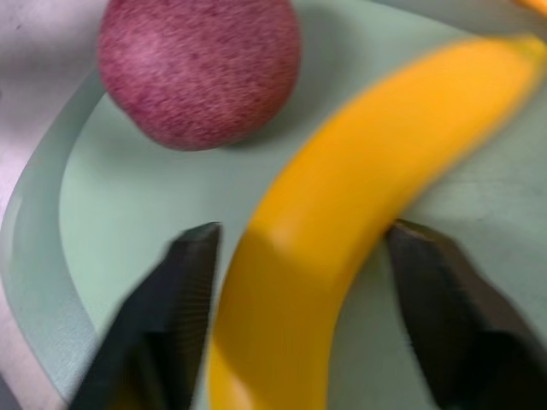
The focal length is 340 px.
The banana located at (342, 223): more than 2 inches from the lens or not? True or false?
true
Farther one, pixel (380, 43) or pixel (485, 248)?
pixel (380, 43)
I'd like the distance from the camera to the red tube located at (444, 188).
I can't find the red tube in this picture.
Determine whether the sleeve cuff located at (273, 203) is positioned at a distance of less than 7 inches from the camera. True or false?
I can't spot any sleeve cuff.
